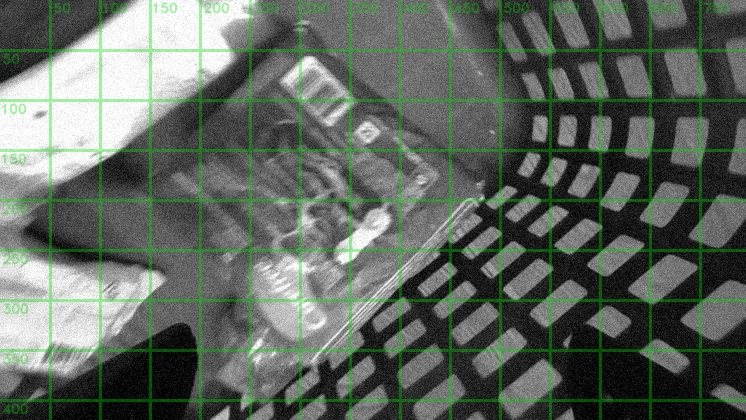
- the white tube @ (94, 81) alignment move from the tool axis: left: 13 centimeters, up: 5 centimeters
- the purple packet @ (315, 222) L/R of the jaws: left
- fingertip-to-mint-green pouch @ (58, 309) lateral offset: left: 17 centimeters
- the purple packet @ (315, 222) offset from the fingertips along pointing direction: 8 centimeters
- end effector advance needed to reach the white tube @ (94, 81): 11 centimeters
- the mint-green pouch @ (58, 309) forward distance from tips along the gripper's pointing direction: 9 centimeters
